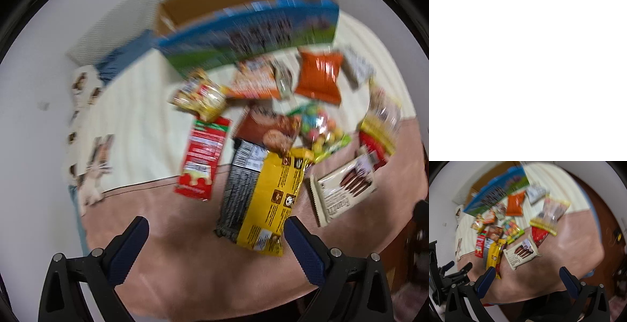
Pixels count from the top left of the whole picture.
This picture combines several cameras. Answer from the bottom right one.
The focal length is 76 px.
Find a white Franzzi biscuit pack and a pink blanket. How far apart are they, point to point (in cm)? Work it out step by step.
White Franzzi biscuit pack: at (520, 254), depth ≈ 24.9 cm
Pink blanket: at (571, 237), depth ≈ 21.4 cm
Offset across the image ≈ 16.9 cm
Depth offset = 24.9 - 21.4 = 3.5 cm
Total distance = √(offset across the image² + depth offset²) = √(16.9² + 3.5²) = 17.3 cm
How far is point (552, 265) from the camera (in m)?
0.23
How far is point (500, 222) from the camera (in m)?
0.31
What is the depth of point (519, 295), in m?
0.28
